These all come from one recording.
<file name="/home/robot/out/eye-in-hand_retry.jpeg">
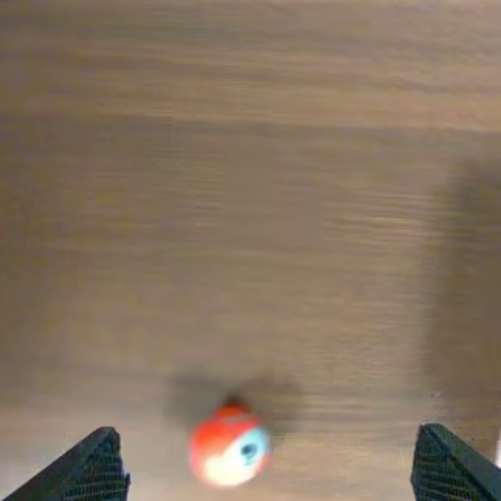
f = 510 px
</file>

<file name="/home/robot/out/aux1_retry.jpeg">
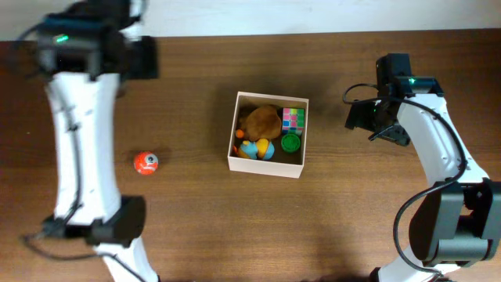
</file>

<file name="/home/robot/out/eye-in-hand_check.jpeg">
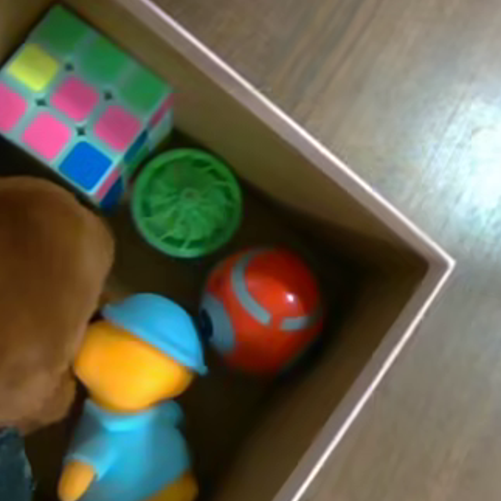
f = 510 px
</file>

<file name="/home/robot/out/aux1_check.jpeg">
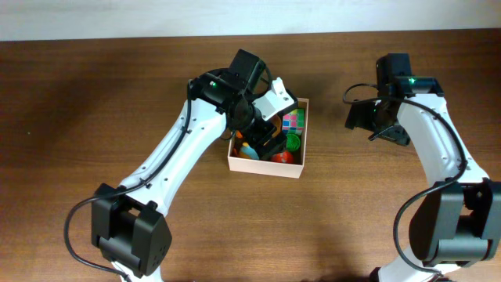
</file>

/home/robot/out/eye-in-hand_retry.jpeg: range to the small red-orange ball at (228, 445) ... 38 centimeters
